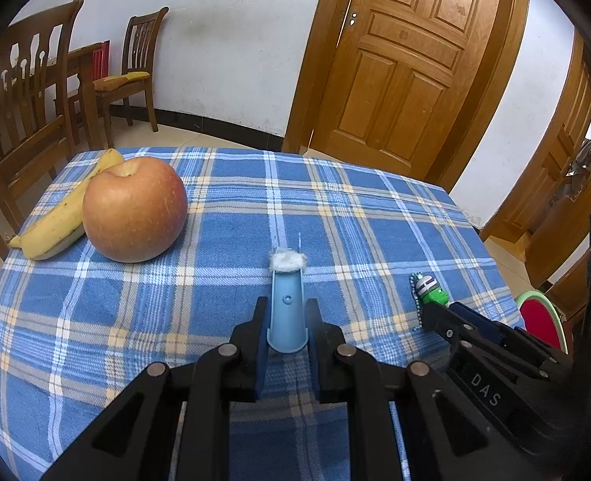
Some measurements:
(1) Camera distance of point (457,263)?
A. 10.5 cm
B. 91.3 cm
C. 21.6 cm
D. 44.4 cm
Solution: C
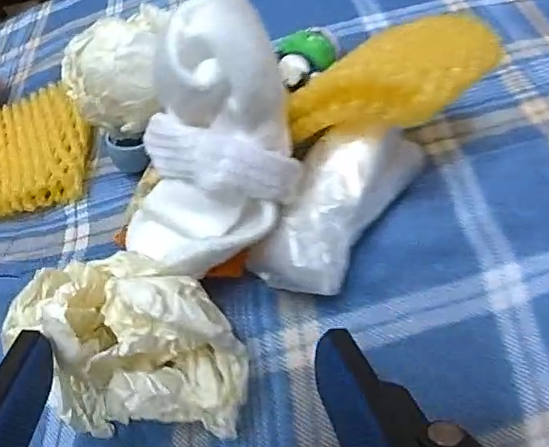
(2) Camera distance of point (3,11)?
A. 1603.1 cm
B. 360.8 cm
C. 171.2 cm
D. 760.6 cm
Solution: C
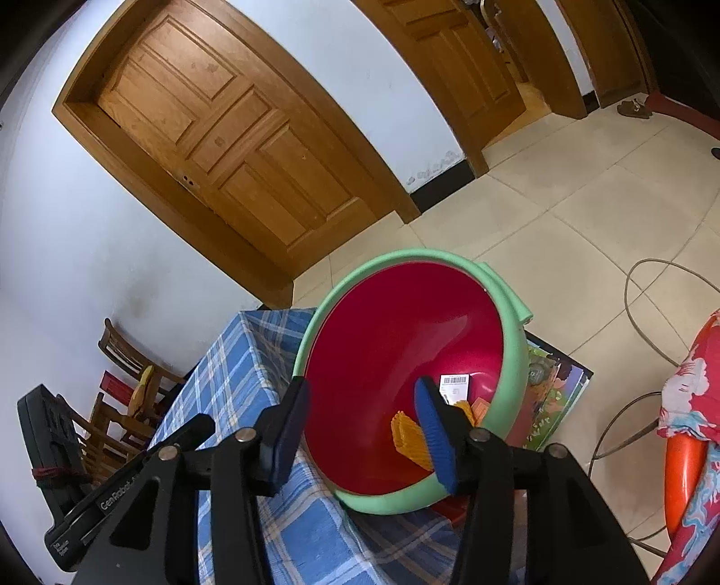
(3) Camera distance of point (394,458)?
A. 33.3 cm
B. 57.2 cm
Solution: A
